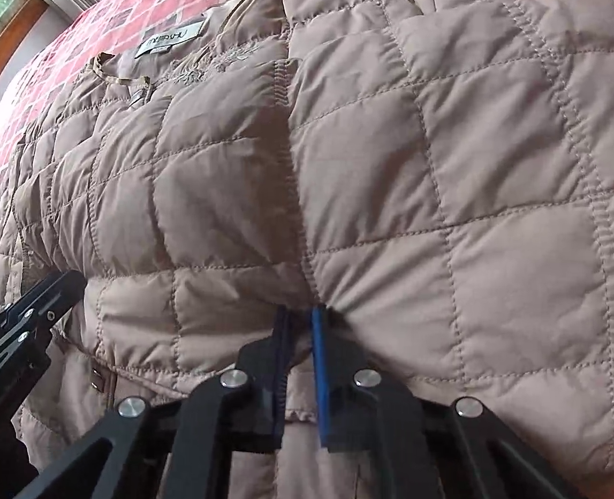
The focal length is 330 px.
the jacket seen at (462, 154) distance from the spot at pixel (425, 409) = 7.2 centimetres.
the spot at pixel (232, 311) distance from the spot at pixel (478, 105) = 11.1 centimetres.
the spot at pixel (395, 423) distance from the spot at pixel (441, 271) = 4.7 centimetres.
